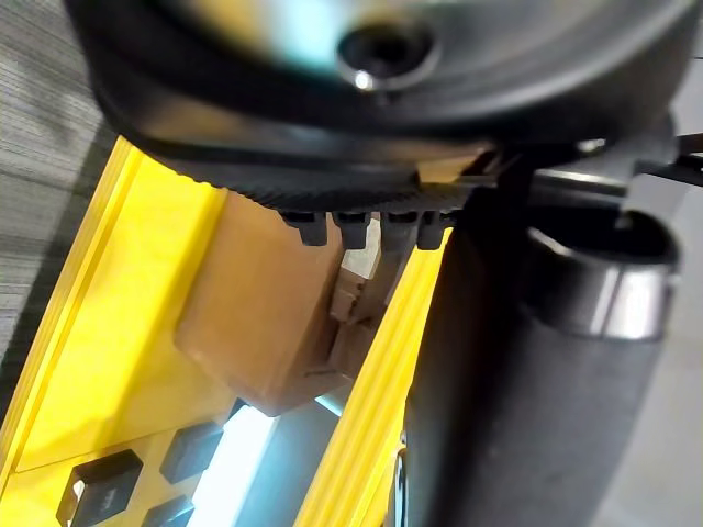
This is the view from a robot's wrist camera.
What distance separates the spot at 199,333 from the camera?
(1) 9.6 centimetres
(2) 65.4 centimetres
(3) 18.2 centimetres
(4) 34.5 centimetres
=> (2)
dist the spot at 267,406 to the spot at 138,315?
(1) 29.5 centimetres
(2) 61.4 centimetres
=> (1)
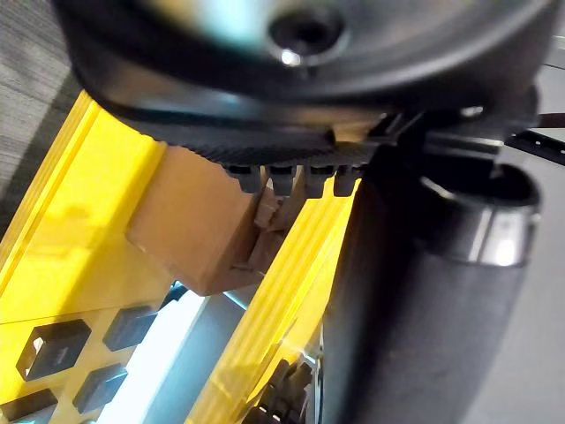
What distance separates the spot at 71,402 from the camera?
(1) 153.6 centimetres
(2) 286.8 centimetres
(3) 82.3 centimetres
=> (3)
dist the spot at 71,402 to the spot at 43,213?
(1) 100.2 centimetres
(2) 68.5 centimetres
=> (2)
